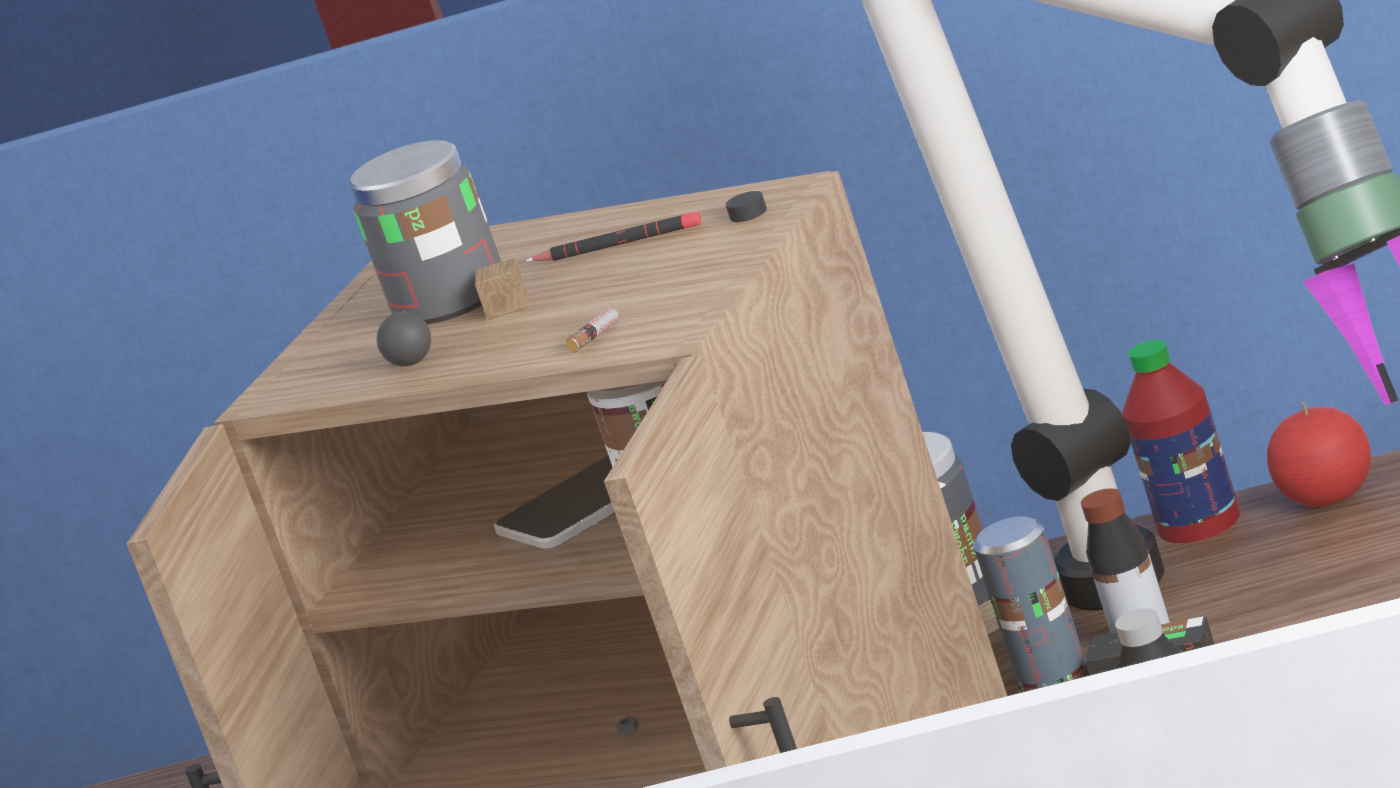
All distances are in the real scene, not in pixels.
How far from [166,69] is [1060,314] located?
3.650 metres

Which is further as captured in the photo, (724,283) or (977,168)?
(977,168)

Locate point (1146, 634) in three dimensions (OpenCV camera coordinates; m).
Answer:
(0.304, 0.164, 2.996)

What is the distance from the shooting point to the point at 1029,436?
10.837 ft

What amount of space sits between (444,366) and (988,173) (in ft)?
1.773

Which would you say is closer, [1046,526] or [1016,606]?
[1016,606]

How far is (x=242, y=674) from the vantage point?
9.441 feet

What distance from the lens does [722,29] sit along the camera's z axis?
3.680 m

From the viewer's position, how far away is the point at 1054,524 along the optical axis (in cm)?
383.8

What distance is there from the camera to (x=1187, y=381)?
11.077ft

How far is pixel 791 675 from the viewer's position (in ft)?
9.264

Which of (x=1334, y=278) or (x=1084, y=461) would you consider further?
(x=1084, y=461)

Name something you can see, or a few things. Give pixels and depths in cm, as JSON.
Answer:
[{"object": "battery", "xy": [592, 330], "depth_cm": 285.0}, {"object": "jar", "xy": [423, 229], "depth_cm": 294.8}]

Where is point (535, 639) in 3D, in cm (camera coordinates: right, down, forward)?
(-12.0, 17.9, 320.4)

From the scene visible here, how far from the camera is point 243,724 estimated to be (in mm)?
2863

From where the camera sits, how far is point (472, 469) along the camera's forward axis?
3132 millimetres

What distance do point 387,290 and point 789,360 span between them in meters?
0.288

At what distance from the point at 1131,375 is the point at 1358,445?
44.8 cm
